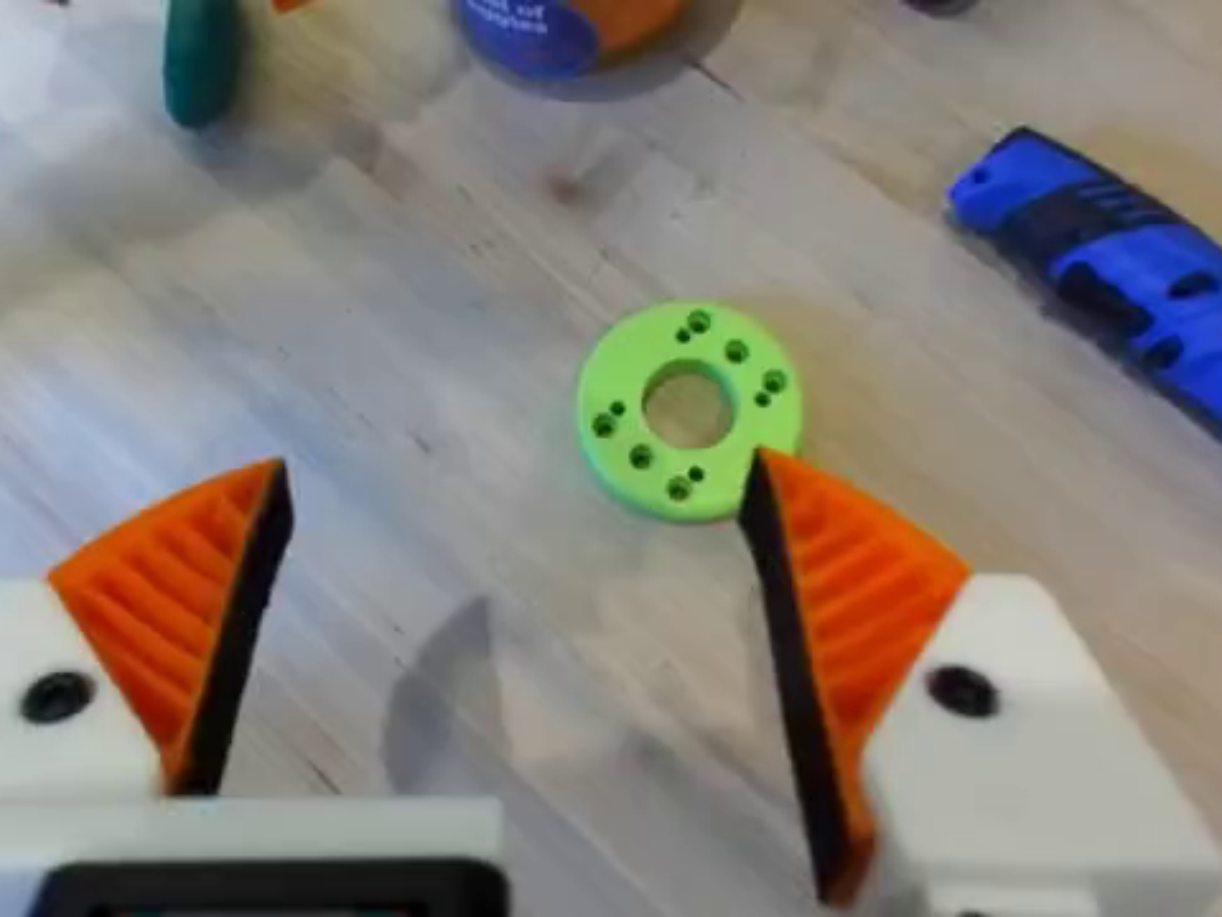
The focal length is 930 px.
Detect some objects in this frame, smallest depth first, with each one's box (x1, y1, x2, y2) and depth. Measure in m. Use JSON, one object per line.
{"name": "green plastic ring", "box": [575, 301, 802, 522], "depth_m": 0.372}
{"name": "dark green handle", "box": [163, 0, 242, 130], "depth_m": 0.413}

